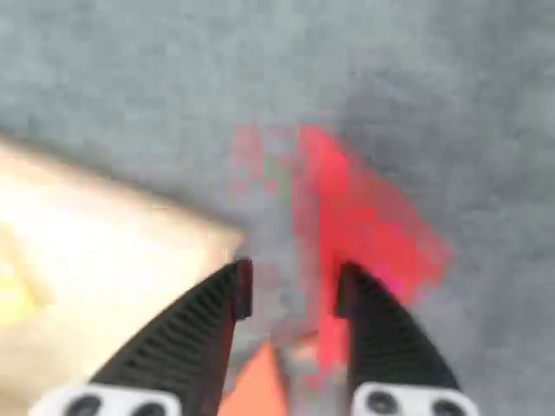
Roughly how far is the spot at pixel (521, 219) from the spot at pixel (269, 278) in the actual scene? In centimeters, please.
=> 10.2 centimeters.
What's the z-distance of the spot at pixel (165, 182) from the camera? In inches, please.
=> 5.8 inches.
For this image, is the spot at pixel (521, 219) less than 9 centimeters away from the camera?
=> Nope.
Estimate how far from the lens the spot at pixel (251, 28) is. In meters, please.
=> 0.133 meters.
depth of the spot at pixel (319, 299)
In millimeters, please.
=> 161 millimeters.
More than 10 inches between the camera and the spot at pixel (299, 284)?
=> Nope.
